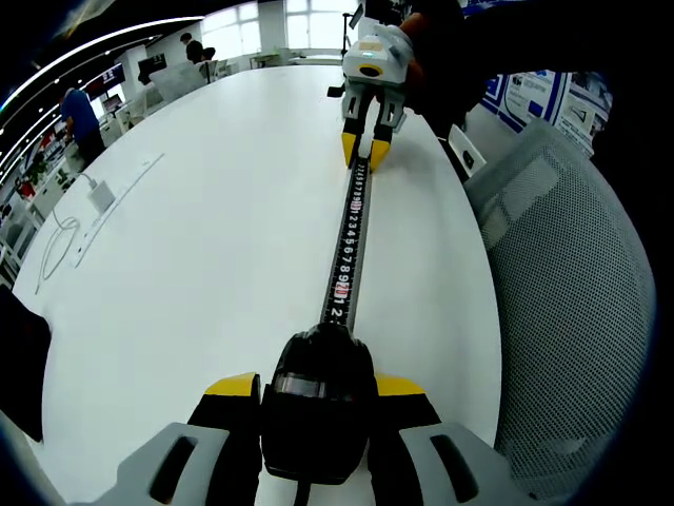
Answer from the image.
farther from viewpoint the point at [226, 129] vs the point at [161, 203]: the point at [226, 129]
camera-to-point at [339, 300] distance: 18.1 centimetres
distance from camera to the point at [364, 208]: 24.3 centimetres
